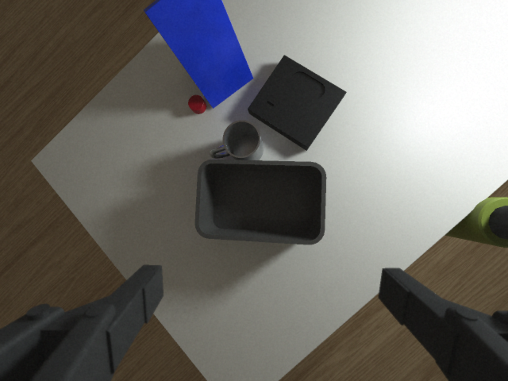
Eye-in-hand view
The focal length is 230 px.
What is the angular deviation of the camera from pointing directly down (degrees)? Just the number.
7
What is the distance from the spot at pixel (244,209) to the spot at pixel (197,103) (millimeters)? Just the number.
241
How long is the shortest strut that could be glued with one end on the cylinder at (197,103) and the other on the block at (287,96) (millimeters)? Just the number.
95
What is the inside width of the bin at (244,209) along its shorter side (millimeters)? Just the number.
121
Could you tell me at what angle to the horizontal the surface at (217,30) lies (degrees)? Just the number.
67
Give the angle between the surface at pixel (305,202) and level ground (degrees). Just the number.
0
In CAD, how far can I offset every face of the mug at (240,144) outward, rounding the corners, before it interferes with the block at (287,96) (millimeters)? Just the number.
31
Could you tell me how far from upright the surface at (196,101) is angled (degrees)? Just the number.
90
